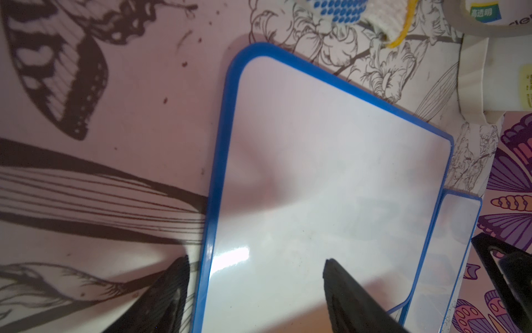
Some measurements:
Can you tell me the distance from the gripper's fingers to the blue-edged whiteboard at (329, 170) (cm)?
=> 7.5
